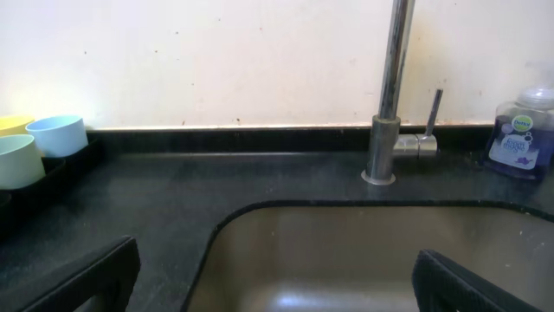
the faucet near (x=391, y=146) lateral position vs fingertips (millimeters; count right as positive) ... +152
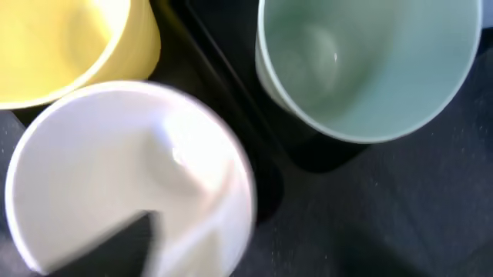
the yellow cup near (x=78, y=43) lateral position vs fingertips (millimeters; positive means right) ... -100
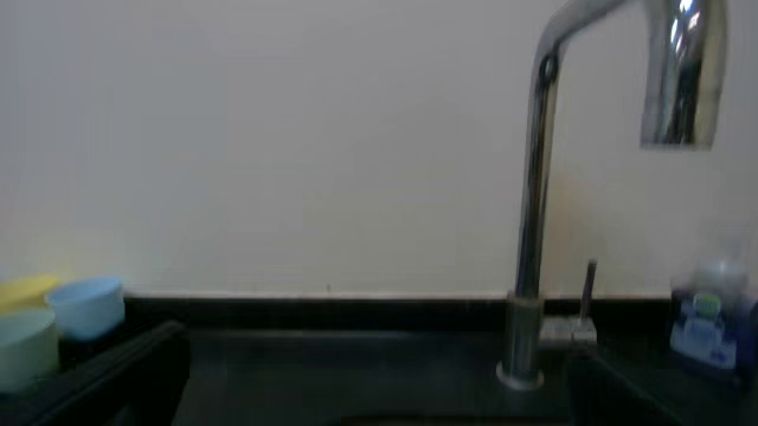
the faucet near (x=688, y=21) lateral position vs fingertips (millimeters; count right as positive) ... +142
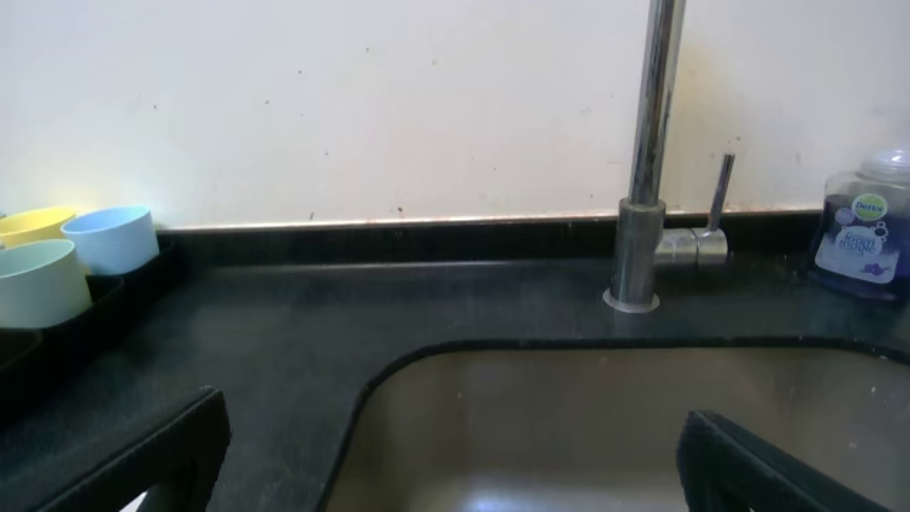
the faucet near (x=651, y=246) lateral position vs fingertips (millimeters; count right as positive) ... +159
